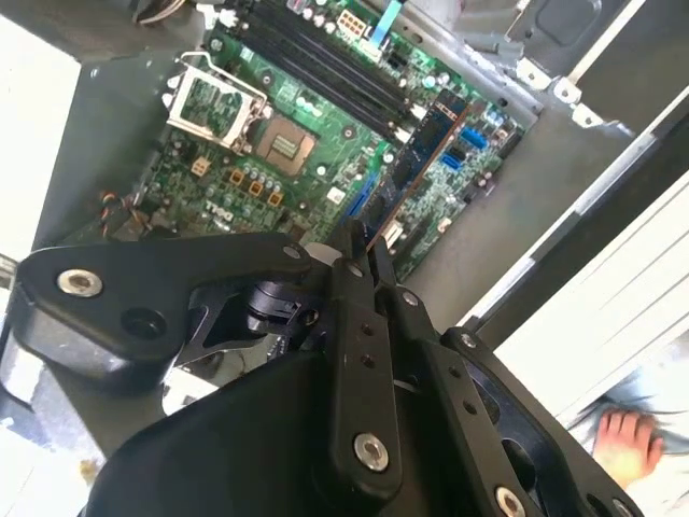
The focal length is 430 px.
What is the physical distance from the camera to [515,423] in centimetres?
9.6

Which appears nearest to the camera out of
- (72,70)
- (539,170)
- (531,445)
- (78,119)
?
(531,445)

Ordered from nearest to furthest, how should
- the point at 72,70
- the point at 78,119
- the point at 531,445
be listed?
the point at 531,445 < the point at 72,70 < the point at 78,119

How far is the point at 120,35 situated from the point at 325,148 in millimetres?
161

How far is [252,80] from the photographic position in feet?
1.077

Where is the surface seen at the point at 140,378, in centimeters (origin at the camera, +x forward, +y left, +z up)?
(6.6, 3.2, -1.9)

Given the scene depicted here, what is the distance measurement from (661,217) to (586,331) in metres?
0.071

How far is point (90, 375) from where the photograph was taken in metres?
0.065

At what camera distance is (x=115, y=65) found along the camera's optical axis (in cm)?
22.6

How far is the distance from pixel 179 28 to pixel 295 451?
0.349m

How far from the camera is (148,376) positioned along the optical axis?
0.218ft

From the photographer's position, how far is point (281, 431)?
6.8cm

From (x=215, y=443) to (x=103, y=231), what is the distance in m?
0.314

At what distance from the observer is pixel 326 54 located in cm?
31.2

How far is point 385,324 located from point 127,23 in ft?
0.986

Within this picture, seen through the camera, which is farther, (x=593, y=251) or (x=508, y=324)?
(x=508, y=324)

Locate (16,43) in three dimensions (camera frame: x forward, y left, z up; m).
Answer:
(0.193, 0.149, 0.098)

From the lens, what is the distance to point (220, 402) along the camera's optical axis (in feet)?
0.219

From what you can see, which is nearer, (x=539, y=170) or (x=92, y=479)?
(x=92, y=479)

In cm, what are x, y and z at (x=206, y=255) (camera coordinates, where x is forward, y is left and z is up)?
(9.3, 3.0, 0.0)

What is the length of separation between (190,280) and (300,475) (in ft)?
0.137

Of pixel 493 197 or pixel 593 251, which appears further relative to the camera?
pixel 493 197

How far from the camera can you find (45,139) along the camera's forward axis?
0.213m
